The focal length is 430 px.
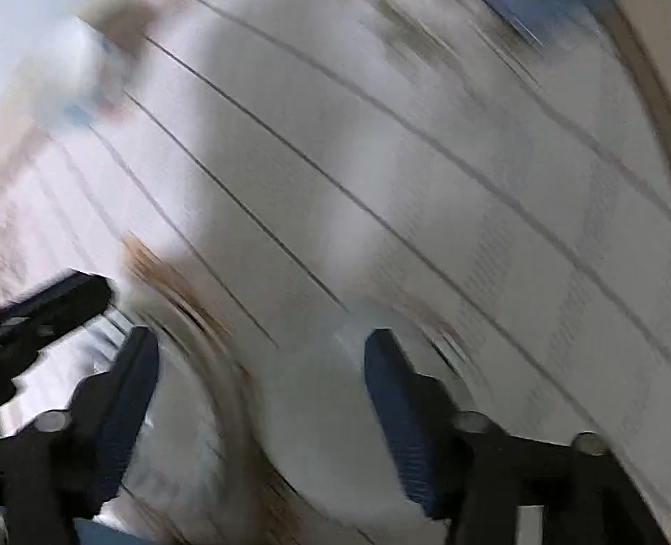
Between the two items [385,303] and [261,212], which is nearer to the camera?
[385,303]

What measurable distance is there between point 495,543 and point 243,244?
282 millimetres

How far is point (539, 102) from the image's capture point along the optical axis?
8.54 inches

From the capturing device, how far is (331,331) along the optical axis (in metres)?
0.284

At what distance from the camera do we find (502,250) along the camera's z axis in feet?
0.773

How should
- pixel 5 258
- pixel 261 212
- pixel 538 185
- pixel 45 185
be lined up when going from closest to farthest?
pixel 538 185, pixel 261 212, pixel 45 185, pixel 5 258

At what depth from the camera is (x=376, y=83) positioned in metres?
0.260

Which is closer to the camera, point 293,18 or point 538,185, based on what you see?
point 538,185

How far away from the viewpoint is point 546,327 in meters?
0.227

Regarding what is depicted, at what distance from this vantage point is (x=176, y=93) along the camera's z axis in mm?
335

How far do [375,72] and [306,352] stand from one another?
0.192 m

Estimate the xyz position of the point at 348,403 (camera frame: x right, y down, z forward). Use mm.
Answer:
(11, 85, 272)

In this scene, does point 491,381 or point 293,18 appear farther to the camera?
point 293,18

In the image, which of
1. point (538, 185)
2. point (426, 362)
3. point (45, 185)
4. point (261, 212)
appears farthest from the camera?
point (45, 185)

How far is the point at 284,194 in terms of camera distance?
29.5 cm

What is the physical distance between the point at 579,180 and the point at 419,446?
0.196 m

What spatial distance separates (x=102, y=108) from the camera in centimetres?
33.4

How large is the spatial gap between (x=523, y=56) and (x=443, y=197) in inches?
3.95

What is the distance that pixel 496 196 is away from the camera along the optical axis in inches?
9.24

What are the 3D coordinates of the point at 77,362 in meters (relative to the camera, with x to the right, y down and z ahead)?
(-0.293, 0.113, 0.431)

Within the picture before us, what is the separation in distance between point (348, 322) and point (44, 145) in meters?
0.457

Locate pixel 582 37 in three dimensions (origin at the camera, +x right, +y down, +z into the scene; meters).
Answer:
(0.154, -0.130, 0.199)

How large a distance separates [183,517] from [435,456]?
396 millimetres
